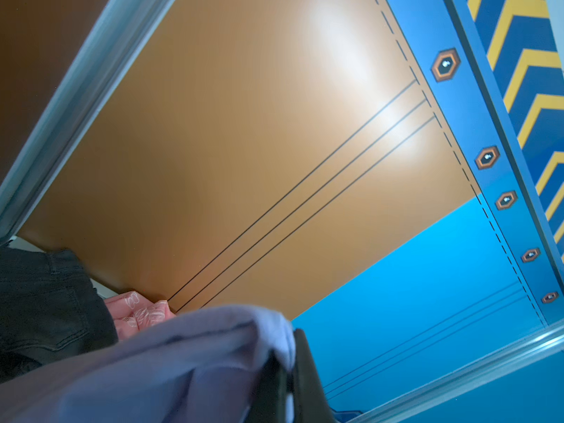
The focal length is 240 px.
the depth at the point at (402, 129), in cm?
42.1
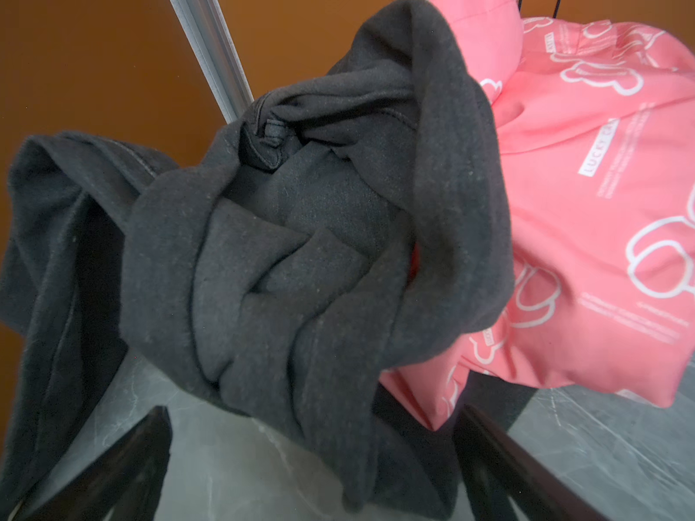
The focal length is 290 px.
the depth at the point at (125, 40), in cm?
28.8
